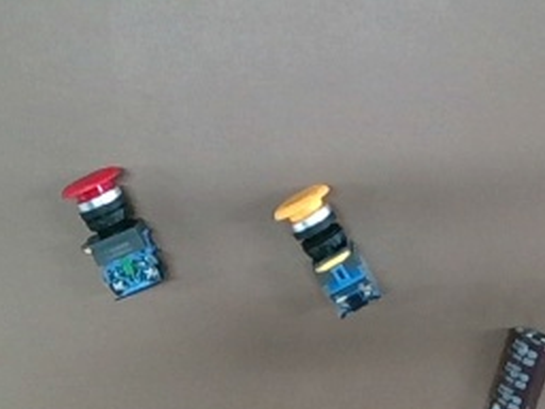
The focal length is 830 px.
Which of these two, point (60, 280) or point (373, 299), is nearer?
point (373, 299)

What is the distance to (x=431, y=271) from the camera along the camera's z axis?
536 mm

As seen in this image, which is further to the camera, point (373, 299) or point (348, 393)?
point (348, 393)

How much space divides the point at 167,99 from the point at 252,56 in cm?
6.0

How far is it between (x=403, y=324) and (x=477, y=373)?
0.063 metres

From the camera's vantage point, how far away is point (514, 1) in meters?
0.503

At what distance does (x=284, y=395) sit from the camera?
0.557 metres

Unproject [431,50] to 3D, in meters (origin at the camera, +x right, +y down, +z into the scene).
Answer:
(0.099, -0.096, 0.511)

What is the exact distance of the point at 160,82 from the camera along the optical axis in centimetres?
52.4

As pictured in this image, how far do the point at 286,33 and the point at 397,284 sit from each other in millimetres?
176

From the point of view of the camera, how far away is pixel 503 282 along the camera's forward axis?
0.535 metres

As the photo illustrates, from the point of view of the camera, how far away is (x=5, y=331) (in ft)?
1.834

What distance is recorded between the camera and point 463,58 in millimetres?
510

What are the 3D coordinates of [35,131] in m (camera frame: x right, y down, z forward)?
(-0.149, -0.046, 0.533)

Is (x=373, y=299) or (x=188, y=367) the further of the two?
(x=188, y=367)

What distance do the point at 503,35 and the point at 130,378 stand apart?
0.331 meters

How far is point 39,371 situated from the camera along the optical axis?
563 mm

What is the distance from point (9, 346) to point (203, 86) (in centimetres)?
21.8

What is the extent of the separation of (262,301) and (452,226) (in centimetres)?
13.4

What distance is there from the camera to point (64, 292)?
1.811ft

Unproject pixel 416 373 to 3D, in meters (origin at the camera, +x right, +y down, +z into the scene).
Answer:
(0.098, 0.115, 0.549)
